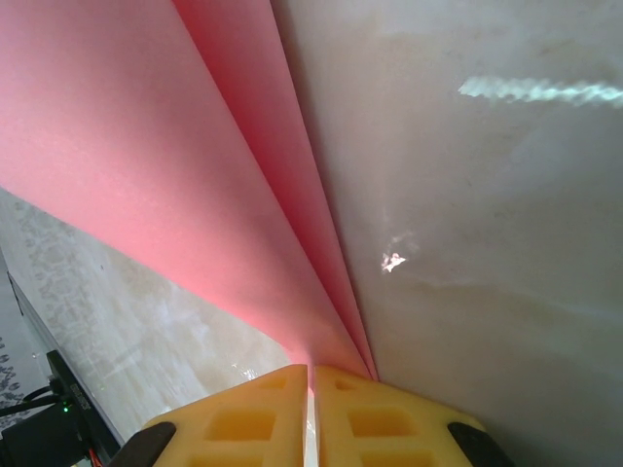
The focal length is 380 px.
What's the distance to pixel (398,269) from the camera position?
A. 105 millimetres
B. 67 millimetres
B.
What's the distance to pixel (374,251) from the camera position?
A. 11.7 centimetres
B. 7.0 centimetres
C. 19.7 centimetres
B.
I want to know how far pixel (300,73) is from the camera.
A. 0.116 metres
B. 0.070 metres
B.
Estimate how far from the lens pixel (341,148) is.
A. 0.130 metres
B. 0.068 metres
B.
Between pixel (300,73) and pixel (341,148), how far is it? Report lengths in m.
0.016 metres
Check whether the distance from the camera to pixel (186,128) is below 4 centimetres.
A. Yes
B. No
B.
